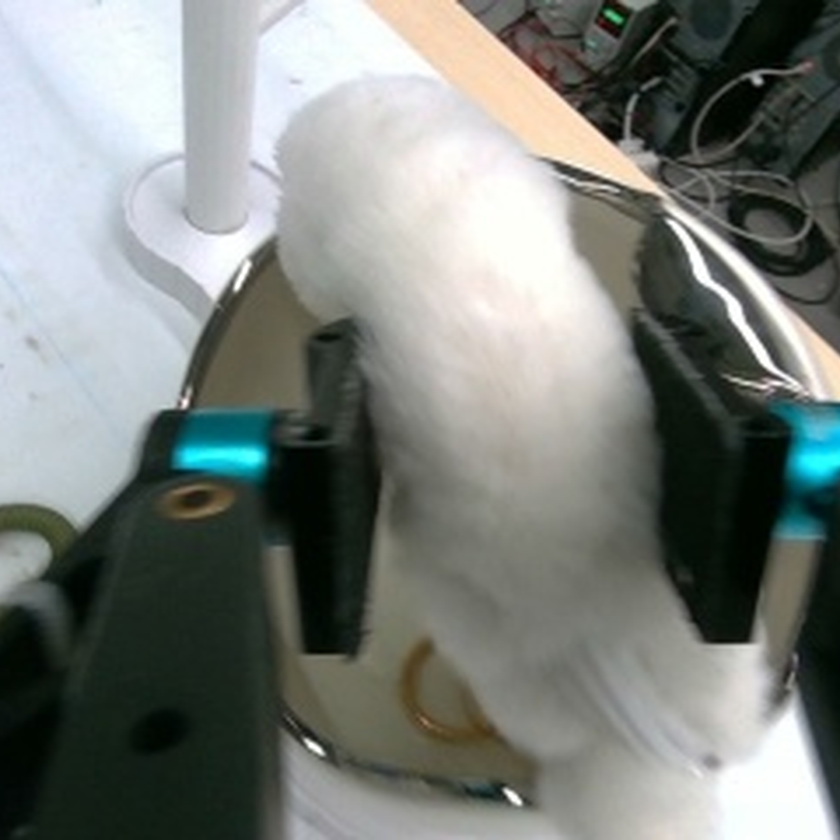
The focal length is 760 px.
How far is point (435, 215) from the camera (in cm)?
10.1
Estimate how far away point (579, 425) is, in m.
0.097
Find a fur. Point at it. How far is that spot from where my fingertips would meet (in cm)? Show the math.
Where the fingertips would meet: pixel (503, 463), depth ≈ 11.2 cm
Fur: pixel (425, 236), depth ≈ 10.1 cm
Forward = object depth − fingertip depth = 10.1 − 11.2 = -1.1 cm
Right of the fingertips ≈ -1.1 cm
Down from the fingertips ≈ -3.1 cm
Straight-line distance = √(forward² + right² + down²) = √((-1.1)² + (-1.1)² + (-3.1)²) = 3.5 cm
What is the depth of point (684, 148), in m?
1.470
